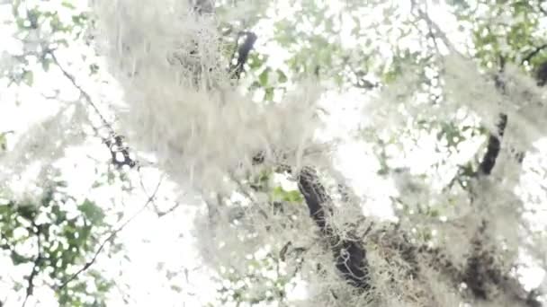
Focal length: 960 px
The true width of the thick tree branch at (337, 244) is 0.10 meters.
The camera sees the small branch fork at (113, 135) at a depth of 3.06 meters.
